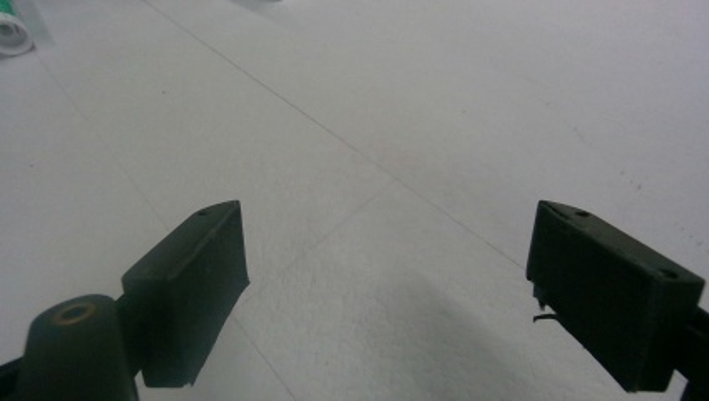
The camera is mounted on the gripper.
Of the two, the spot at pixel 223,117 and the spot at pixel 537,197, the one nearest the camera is the spot at pixel 537,197.
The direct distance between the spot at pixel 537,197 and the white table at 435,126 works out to 0.06 m.
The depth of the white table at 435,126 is 0.20 m.
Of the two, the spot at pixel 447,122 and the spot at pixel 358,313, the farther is the spot at pixel 447,122.
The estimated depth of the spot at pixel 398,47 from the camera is 0.24 m.
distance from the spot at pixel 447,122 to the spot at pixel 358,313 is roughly 0.11 m
